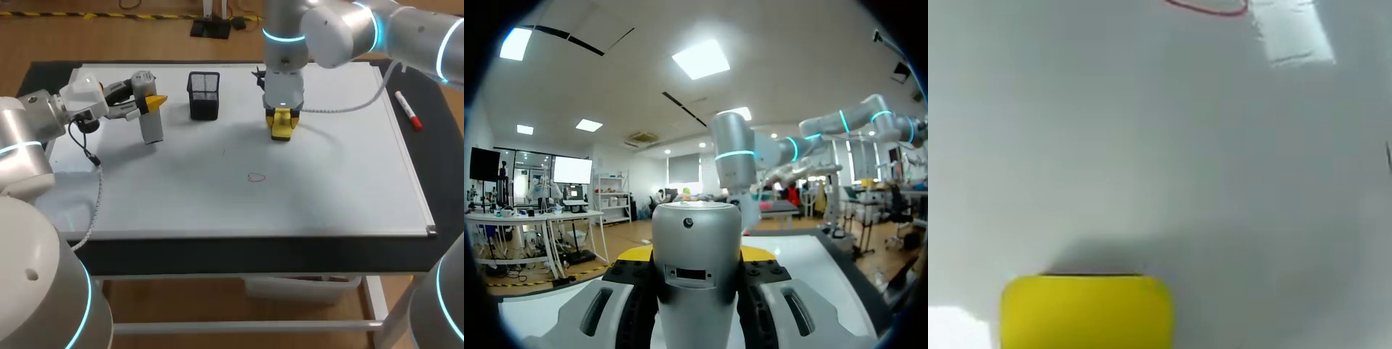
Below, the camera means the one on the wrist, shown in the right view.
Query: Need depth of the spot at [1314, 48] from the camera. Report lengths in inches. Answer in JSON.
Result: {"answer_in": 6.4}
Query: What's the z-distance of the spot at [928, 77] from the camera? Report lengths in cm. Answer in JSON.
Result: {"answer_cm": 13.4}
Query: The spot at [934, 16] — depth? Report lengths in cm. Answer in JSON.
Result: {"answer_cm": 14.0}
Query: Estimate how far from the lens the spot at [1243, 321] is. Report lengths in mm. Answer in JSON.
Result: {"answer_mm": 133}
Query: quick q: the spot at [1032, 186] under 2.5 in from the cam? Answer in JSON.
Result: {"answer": false}
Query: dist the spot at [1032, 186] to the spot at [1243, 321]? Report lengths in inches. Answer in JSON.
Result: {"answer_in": 3.7}
